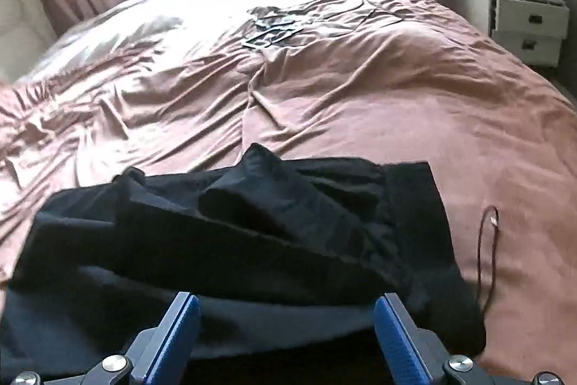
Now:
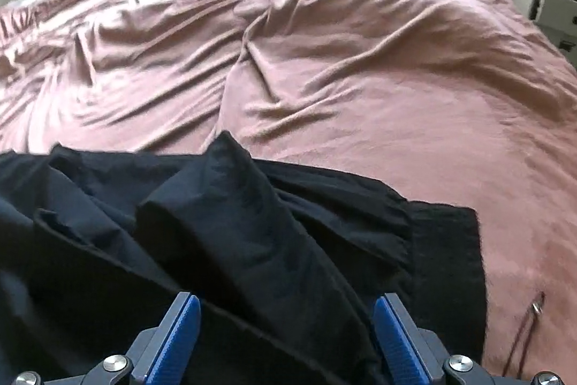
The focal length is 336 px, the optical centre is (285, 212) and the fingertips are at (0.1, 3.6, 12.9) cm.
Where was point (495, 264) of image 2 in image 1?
[454, 200]
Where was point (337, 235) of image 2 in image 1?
[339, 189]
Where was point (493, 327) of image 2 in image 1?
[460, 238]
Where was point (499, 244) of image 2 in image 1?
[456, 188]
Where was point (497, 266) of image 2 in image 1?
[457, 201]
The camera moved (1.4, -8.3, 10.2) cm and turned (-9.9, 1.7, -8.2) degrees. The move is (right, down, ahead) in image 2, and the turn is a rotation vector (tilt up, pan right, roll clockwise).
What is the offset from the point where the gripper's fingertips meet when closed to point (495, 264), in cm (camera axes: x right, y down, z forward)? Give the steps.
Same point in image 1: (454, 200)
Lens distortion: large, but it has little effect on this depth
Without the rotation = (454, 200) rotated by (9.9, -1.7, 8.2) degrees = (448, 166)
Shift in y = 166 − 264 = -98 px
Pixels from centre = 166 − 212 = -46 px
Depth = (focal length × move down − pixels from centre × move ahead) ÷ shift = (336 × (-8.3) − (-46) × 10.2) ÷ (-98) = (-2788.8 − (-469.2)) ÷ (-98) = -2319.6 ÷ (-98) = 23.7 cm
Right of the camera ≈ 17.4 cm
Down from the camera ≈ 4.3 cm
From the fingertips = (right, down, depth) − fingertips = (17.4, 4.3, 23.7) − (0.1, 3.6, 12.9) = (17.3, 0.7, 10.8) cm
If I closed now, would that point be between the fingertips? no
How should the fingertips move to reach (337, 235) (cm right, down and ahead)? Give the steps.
Same point in image 1: (339, 189)
Lens distortion: small
Without the rotation = (339, 189) rotated by (9.9, -1.7, 8.2) degrees = (337, 137)
Shift in y = 137 − 235 = -98 px
Pixels from centre = 137 − 212 = -75 px
Depth = (focal length × move down − pixels from centre × move ahead) ÷ shift = (336 × (-8.3) − (-75) × 10.2) ÷ (-98) = (-2788.8 − (-765)) ÷ (-98) = -2023.8 ÷ (-98) = 20.7 cm
Right of the camera = (x − centre x) × depth ÷ focal length = (337 − 285) × 20.7 ÷ 336 = 3.2 cm
Down from the camera = (y − centre y) × depth ÷ focal length = (235 − 212) × 20.7 ÷ 336 = 1.4 cm
From the fingertips = (right, down, depth) − fingertips = (3.2, 1.4, 20.7) − (0.1, 3.6, 12.9) = (3.1, -2.2, 7.8) cm
If I closed now, would that point be between the fingertips? no
